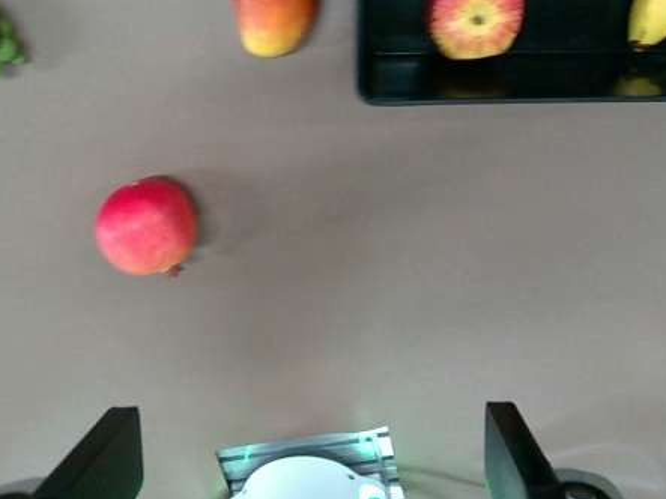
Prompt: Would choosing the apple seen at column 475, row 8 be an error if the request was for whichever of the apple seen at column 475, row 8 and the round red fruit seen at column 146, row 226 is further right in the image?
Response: No

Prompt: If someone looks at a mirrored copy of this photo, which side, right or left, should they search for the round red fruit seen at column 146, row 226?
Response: Right

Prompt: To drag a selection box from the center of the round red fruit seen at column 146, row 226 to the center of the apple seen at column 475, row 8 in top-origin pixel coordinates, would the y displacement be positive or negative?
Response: Negative

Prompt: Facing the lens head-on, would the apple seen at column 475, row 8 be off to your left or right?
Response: Left

